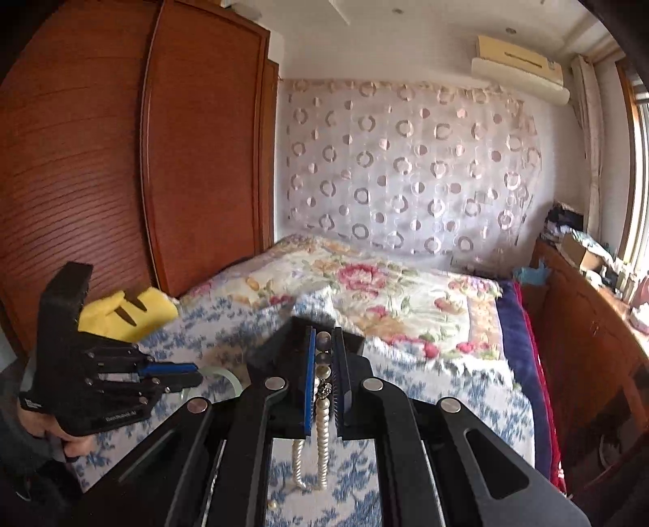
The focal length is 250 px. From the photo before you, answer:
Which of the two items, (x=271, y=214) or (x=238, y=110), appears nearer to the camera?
(x=238, y=110)

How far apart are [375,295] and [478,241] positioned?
4.240ft

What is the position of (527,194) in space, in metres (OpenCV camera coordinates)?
(1.641, -0.635, 1.437)

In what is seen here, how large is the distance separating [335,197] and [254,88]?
1.268m

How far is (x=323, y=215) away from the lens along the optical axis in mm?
2308

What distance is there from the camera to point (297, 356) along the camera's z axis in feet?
0.336

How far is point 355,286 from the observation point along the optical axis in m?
1.191

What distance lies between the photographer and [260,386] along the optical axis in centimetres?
7.8

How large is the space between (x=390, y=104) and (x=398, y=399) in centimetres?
219.8

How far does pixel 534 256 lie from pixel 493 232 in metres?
0.447

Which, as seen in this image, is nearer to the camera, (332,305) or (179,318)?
(179,318)

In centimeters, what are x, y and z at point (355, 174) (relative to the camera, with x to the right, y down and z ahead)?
(28.2, -85.5, 203.0)

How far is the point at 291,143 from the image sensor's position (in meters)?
2.135

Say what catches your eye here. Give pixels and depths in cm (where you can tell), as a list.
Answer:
- wooden wardrobe [121,162]: 62.2 cm
- rose-patterned quilt [398,296]: 112.3 cm
- pearl necklace [323,422]

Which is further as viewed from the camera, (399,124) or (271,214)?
(271,214)

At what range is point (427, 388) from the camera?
1.085 feet

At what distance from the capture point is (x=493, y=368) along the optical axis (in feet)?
2.172

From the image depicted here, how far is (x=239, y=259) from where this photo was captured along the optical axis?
4.563ft
